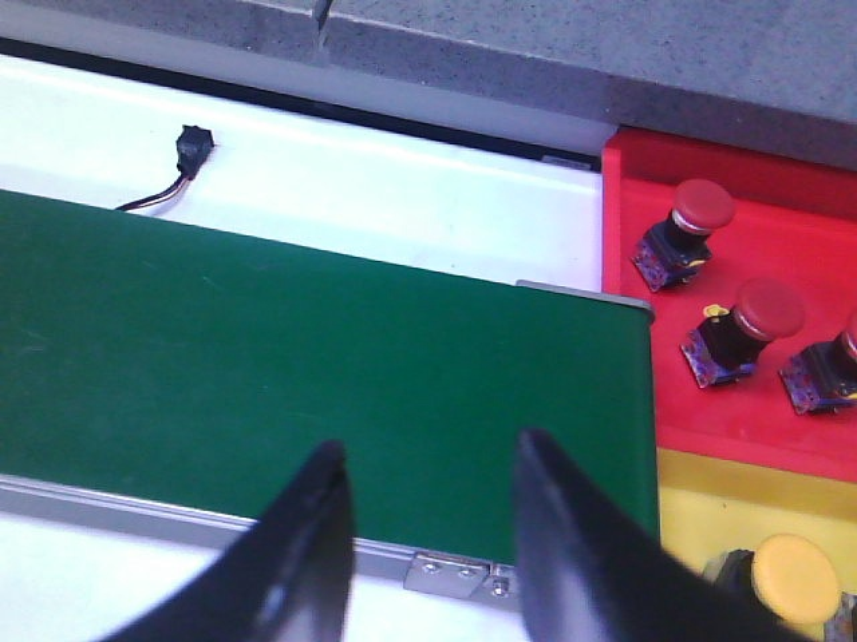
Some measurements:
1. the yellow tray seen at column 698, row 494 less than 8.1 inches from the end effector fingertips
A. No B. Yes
A.
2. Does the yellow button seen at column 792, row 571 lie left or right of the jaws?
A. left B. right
B.
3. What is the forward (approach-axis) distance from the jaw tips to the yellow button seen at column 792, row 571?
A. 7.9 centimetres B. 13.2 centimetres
B.
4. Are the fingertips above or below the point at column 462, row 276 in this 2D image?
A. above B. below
B.
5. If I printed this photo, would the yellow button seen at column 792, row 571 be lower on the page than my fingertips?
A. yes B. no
A.
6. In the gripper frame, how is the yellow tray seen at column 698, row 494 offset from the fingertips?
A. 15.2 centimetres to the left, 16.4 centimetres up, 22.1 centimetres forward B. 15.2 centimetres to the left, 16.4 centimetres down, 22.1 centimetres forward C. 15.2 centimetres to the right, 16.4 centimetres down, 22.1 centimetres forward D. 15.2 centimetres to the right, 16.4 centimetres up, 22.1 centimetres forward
C.
